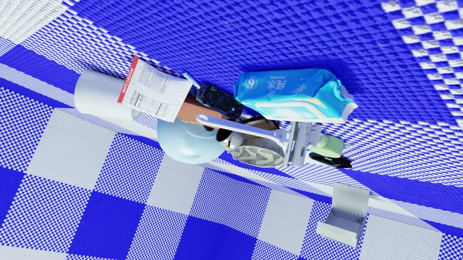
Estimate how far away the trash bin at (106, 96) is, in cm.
97.9
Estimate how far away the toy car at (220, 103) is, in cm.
78.8
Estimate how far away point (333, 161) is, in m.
1.049
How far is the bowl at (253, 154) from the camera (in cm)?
103.7
